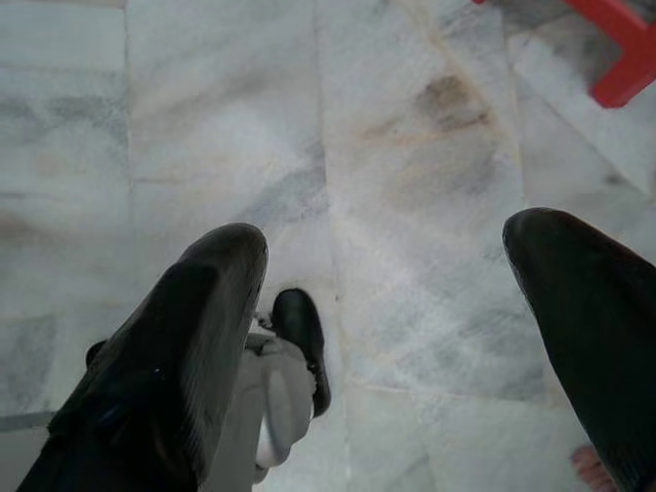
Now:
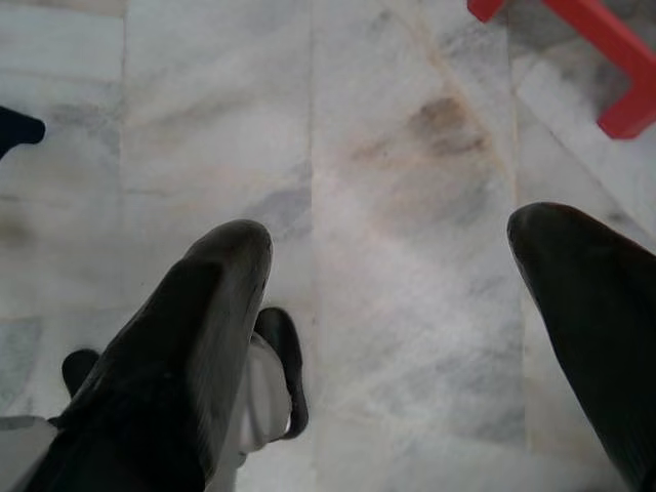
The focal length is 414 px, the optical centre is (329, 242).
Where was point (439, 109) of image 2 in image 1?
[443, 87]
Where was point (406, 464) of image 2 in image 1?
[437, 431]
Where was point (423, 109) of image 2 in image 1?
[428, 87]
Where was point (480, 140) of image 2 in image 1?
[483, 115]
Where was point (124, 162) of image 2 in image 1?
[133, 152]
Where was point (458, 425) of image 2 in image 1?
[484, 388]
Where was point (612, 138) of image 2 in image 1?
[604, 107]
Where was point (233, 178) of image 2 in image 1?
[246, 162]
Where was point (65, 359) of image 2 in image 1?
[86, 355]
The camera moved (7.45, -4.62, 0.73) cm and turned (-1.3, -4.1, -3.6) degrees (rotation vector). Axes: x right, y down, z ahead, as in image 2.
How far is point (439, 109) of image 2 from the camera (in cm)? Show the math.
Same point in image 1: (443, 87)
Lens distortion: small
Corrected for the turn = (443, 87) rotated by (1.3, 4.1, 3.6) degrees = (487, 81)
Disparity in x = 487 − 439 = 48 px
Pixels from centre = 487 − 329 = 158 px
Depth = (focal length × move right − pixels from centre × move ahead) ÷ disparity = (414 × 7.45 − 158 × 0.73) ÷ 48 = (3084.3 − 115.34) ÷ 48 = 2968.96 ÷ 48 = 61.9 cm
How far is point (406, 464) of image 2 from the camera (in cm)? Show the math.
Same point in image 1: (437, 431)
Lens distortion: small
Corrected for the turn = (437, 431) rotated by (1.3, 4.1, 3.6) degrees = (456, 431)
Disparity in x = 456 − 406 = 50 px
Pixels from centre = 456 − 329 = 127 px
Depth = (focal length × move right − pixels from centre × move ahead) ÷ disparity = (414 × 7.45 − 127 × 0.73) ÷ 50 = (3084.3 − 92.71) ÷ 50 = 2991.59 ÷ 50 = 59.8 cm
